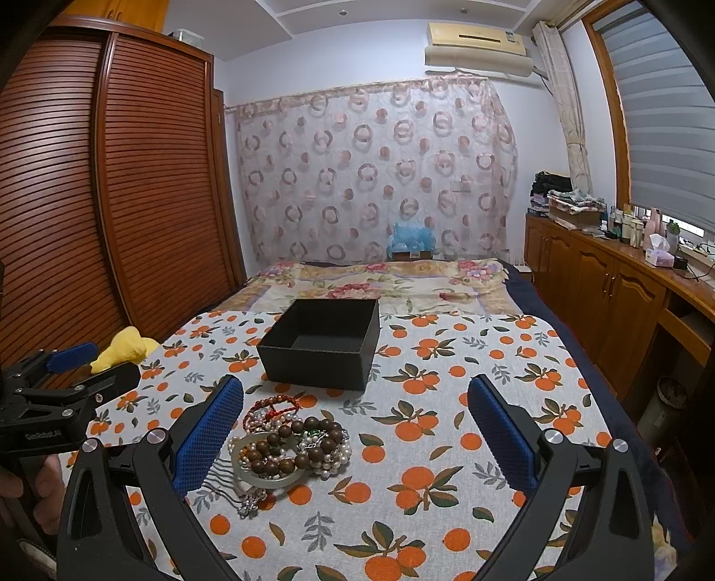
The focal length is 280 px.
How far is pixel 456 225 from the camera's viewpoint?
203.7 centimetres

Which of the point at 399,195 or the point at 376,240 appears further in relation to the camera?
the point at 376,240

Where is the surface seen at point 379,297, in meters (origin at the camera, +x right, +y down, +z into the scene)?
(0.102, -0.018, 1.220)

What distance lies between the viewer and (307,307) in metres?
0.416

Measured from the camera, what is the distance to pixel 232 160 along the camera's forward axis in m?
2.027

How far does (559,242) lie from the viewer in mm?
1426

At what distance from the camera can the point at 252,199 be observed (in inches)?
86.66

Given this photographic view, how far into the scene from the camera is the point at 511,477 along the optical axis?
0.062m

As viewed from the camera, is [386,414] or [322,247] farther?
[322,247]

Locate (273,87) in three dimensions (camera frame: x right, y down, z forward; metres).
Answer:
(-0.708, -1.842, 1.760)

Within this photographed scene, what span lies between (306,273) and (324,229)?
2.668 ft

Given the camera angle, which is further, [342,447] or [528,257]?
[528,257]

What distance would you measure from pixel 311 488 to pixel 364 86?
7.821 feet

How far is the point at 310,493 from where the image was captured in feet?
0.637

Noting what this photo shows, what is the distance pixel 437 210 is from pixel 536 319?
1851 mm

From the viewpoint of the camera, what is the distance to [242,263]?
234.5 cm

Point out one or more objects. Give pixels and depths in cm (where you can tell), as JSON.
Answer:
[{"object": "wooden cabinet", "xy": [595, 286]}, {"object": "black box", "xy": [322, 341], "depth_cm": 40.8}]

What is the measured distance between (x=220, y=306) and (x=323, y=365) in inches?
39.61
